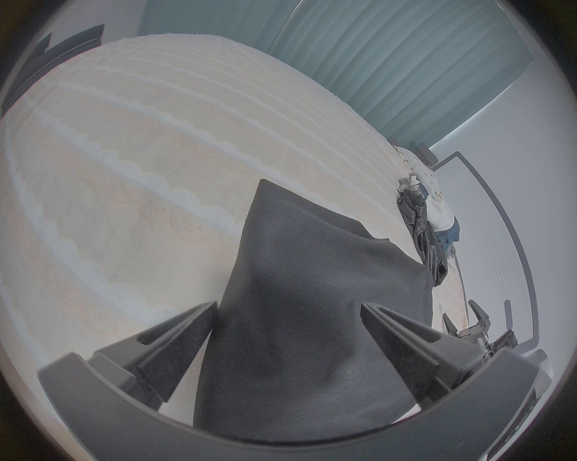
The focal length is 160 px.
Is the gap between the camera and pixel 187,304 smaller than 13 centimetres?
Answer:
Yes
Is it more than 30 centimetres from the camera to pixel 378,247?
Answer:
No
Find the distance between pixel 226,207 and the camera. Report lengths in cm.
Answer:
11.7 centimetres
